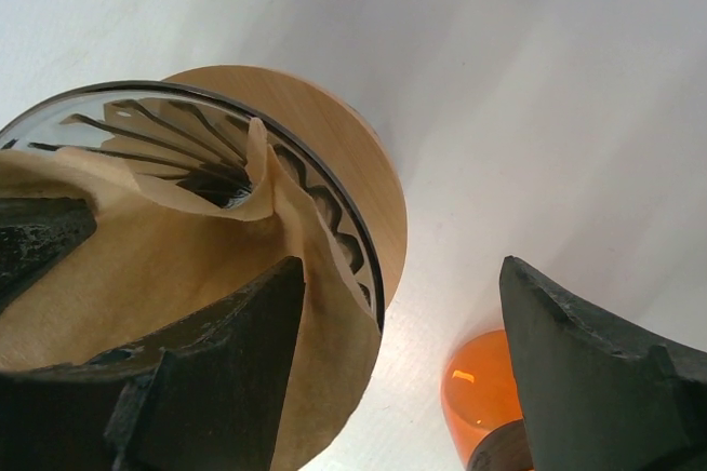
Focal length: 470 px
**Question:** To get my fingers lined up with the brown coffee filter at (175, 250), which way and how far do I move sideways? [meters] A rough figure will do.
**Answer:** left by 0.07 m

